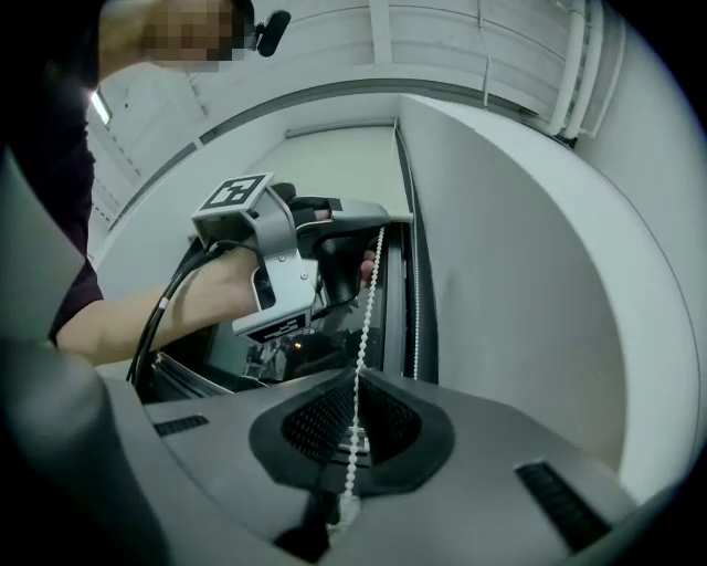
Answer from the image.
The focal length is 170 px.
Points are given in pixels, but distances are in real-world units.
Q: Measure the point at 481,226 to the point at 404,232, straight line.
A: 0.226 m
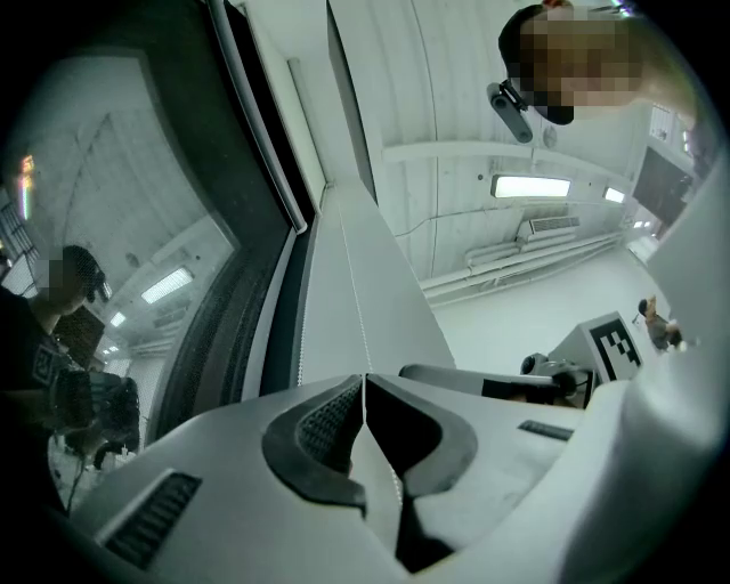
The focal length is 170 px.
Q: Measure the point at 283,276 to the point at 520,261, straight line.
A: 2.578 m
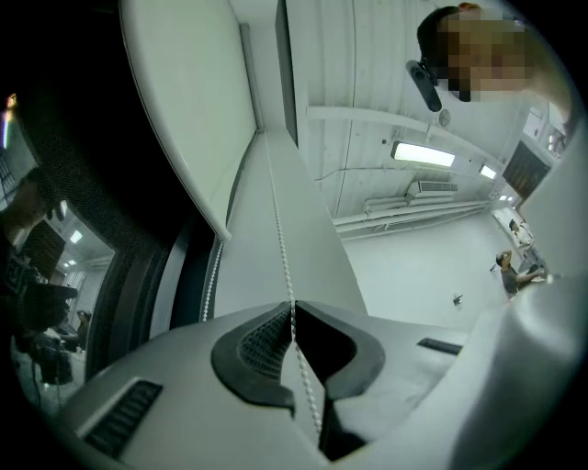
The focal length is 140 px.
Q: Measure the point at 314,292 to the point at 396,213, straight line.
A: 2.265 m
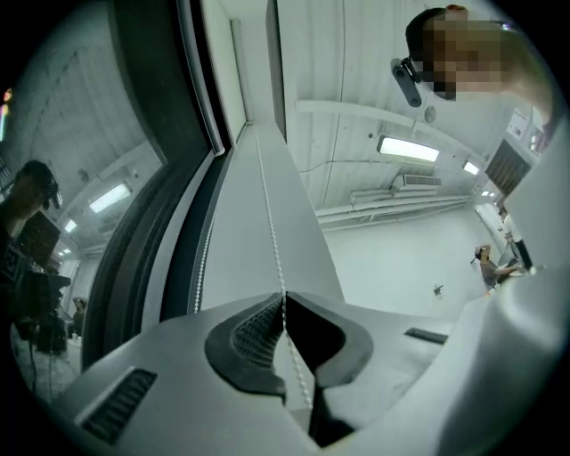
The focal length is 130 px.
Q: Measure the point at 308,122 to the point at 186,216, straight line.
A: 1.515 m
